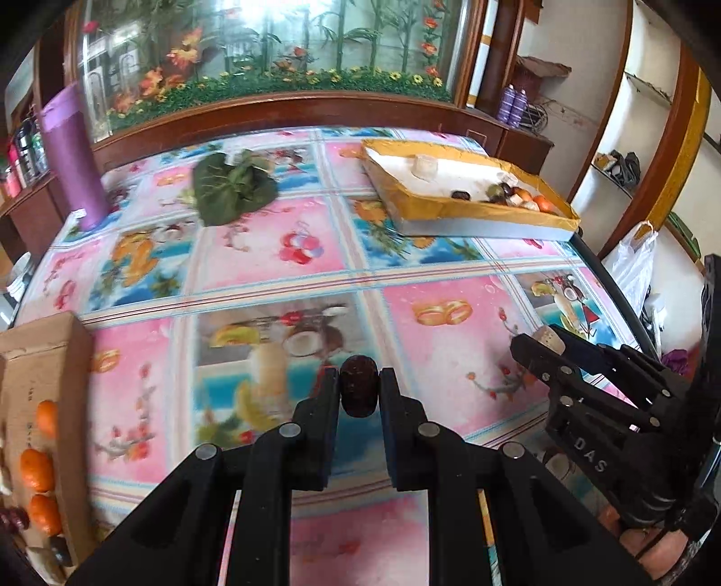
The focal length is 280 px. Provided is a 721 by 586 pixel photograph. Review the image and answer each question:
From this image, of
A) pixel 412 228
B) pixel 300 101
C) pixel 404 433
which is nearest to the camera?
pixel 404 433

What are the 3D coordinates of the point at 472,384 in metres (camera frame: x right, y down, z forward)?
(0.079, 0.057, 0.177)

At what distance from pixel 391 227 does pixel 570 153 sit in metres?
1.531

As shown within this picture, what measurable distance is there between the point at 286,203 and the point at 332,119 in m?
0.963

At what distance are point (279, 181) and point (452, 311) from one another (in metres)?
0.261

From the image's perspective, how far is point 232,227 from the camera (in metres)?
0.256

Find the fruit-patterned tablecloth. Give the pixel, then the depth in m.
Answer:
(280, 252), 0.238 m

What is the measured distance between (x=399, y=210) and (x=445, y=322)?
0.114m

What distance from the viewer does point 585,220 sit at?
100.7cm

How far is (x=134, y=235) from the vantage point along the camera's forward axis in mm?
240

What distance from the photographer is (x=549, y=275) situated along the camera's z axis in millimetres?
265

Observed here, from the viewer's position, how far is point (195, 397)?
0.150 m

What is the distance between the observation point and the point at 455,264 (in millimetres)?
253

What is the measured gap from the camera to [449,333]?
0.202 meters

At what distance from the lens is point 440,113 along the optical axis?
1052 mm

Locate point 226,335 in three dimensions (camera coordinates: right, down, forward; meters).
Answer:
(-0.094, 0.023, 0.181)

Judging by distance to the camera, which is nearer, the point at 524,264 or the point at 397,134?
the point at 524,264

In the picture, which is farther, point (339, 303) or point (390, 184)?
point (390, 184)

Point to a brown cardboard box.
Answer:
[43, 355]
